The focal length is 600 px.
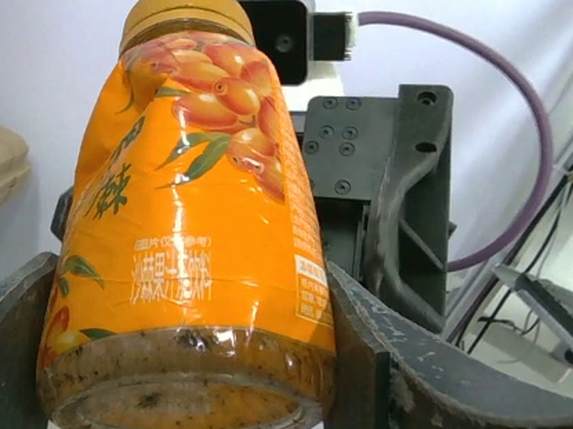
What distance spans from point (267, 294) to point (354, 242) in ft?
0.47

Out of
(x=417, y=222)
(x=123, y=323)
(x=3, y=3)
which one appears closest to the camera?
(x=123, y=323)

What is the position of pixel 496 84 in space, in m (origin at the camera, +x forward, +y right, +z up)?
(0.780, 0.262, 0.164)

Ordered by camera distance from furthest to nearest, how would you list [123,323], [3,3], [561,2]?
[561,2], [3,3], [123,323]

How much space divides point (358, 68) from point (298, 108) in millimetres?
490

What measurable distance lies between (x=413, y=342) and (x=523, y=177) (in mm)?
784

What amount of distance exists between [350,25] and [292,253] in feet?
0.64

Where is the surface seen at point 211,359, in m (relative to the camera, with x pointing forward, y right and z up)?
(0.096, -0.012, -0.023)

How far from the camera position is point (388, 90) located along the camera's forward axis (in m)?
0.77

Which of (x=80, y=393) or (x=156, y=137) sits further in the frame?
(x=156, y=137)

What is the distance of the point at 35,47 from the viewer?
0.69 m

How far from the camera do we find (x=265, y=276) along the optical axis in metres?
0.11

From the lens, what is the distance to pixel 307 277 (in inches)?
4.53

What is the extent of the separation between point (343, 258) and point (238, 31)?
0.361 feet

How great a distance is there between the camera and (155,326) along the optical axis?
0.10 meters

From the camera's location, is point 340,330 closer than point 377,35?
Yes

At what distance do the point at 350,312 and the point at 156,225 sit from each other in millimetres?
39

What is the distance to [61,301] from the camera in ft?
0.35

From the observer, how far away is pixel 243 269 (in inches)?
4.15

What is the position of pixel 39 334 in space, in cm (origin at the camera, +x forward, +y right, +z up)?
(11.5, -4.9, -2.4)

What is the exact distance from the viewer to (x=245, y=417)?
11.6 centimetres

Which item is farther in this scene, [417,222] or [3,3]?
[3,3]

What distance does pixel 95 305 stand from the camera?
0.331ft
